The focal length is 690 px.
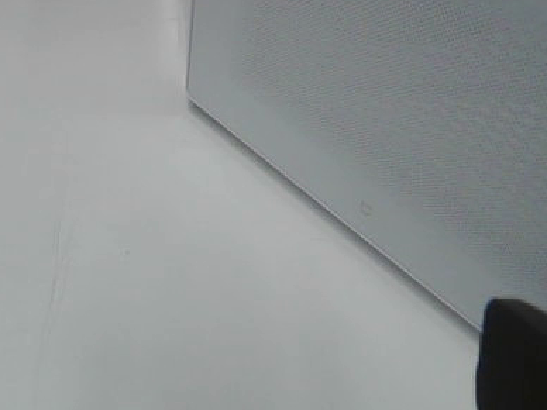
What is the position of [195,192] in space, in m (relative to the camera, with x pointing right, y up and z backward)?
(-0.056, 0.009, -0.497)

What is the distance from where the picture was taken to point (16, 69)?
1.855ft

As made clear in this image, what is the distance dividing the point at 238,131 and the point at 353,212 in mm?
112

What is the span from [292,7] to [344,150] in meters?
0.095

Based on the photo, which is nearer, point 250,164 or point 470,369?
point 470,369

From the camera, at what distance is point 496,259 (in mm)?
401

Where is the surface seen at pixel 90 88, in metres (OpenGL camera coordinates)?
(-0.150, 0.097, -0.561)

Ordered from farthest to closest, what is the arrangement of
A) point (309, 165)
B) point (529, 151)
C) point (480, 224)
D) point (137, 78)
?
point (137, 78) → point (309, 165) → point (480, 224) → point (529, 151)

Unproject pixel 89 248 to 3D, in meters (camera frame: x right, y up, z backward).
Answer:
(-0.122, -0.029, -0.452)

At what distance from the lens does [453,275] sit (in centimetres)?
43.4

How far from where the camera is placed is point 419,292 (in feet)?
1.524

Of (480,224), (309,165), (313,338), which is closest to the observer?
(480,224)

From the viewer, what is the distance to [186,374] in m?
0.402

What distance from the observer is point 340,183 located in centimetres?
46.7

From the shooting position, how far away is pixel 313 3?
403mm

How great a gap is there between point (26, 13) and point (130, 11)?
0.095m

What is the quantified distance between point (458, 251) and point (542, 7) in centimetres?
15.6

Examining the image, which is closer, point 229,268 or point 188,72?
point 229,268

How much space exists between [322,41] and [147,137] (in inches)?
6.97

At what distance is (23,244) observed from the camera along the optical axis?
447 millimetres

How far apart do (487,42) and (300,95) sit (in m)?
0.140

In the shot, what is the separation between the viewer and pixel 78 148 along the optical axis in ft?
1.682
